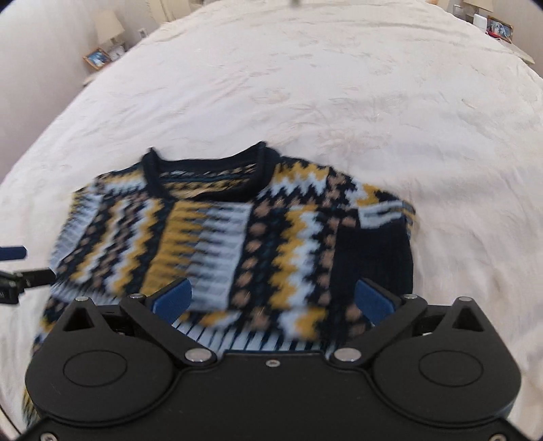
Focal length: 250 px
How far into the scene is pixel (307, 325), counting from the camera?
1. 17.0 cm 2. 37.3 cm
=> 1
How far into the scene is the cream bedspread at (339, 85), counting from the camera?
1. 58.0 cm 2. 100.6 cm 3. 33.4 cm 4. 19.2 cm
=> 3
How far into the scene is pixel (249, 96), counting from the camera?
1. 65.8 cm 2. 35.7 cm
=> 2
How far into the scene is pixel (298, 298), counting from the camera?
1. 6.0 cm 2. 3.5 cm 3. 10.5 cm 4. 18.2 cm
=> 4
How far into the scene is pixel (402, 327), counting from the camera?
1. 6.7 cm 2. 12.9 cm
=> 1
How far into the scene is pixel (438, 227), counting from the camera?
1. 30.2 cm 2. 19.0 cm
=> 2
